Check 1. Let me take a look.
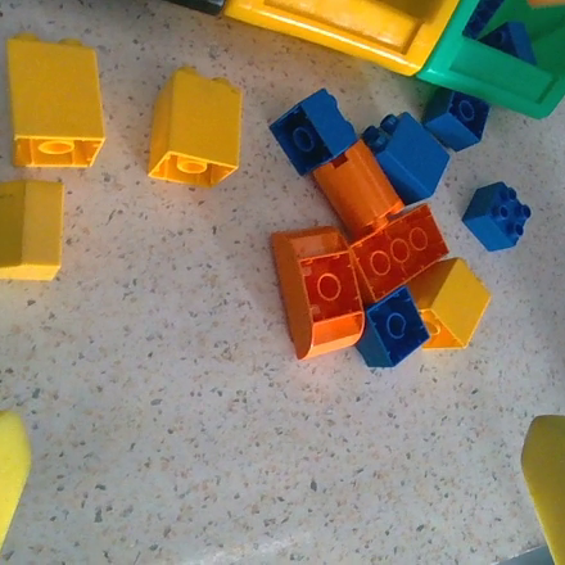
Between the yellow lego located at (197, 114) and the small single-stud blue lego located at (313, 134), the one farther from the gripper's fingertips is the small single-stud blue lego.
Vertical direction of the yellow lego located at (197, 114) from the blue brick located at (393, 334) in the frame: up
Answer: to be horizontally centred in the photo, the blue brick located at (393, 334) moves left.
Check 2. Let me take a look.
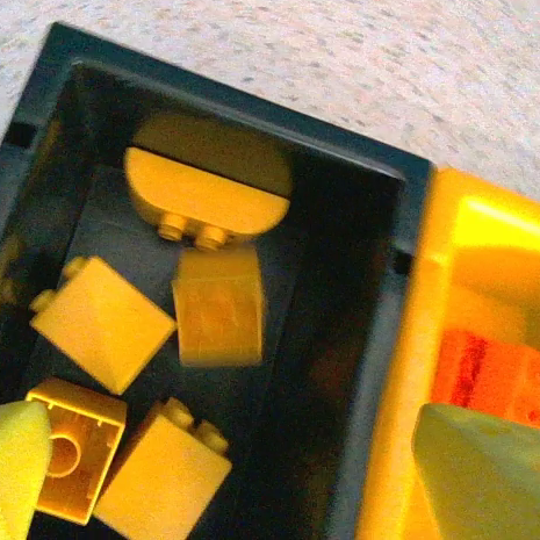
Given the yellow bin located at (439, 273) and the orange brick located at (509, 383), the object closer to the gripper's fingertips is the yellow bin.
